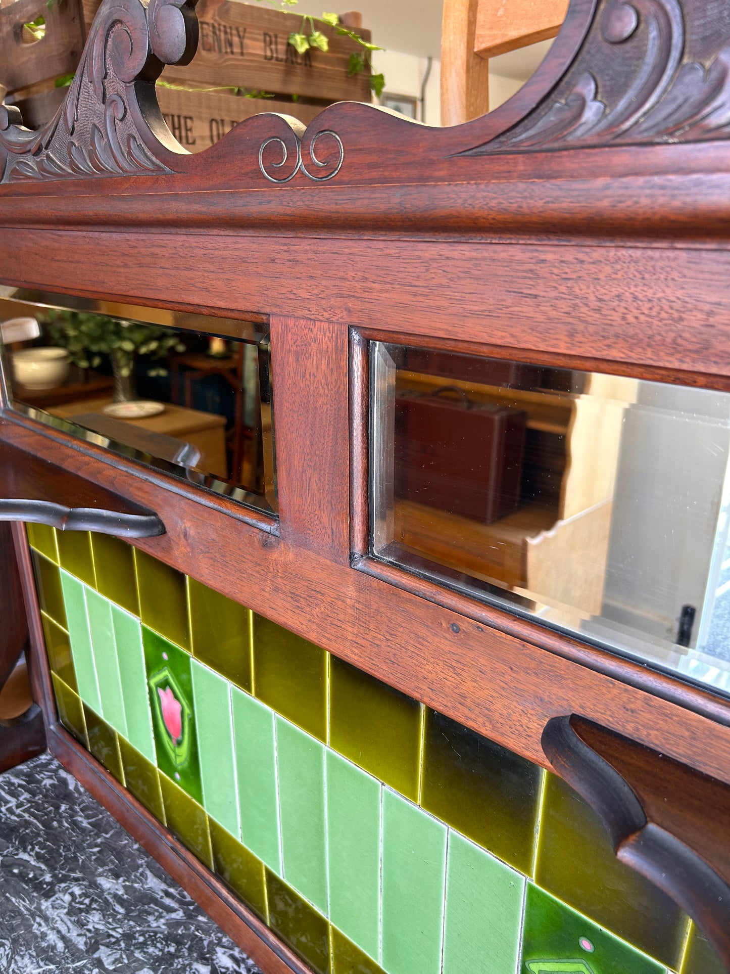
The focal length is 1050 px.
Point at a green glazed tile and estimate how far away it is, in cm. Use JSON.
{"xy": [353, 851], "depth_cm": 78.6}
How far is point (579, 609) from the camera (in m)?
0.581
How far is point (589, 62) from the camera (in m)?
0.488
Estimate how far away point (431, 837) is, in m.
0.717
